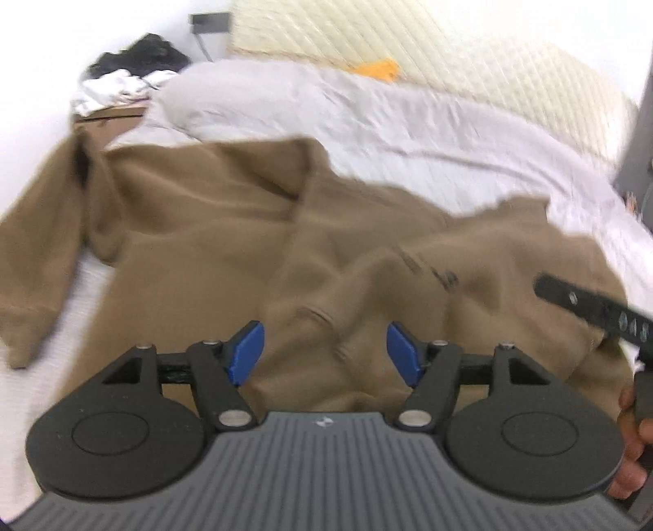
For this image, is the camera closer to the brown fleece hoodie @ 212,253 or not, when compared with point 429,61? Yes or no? Yes
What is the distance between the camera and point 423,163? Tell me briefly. Estimated at 25.5 inches.
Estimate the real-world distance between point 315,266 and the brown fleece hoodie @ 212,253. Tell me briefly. About 4.5 inches.
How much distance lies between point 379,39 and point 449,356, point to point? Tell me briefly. It comes to 44.7 inches.
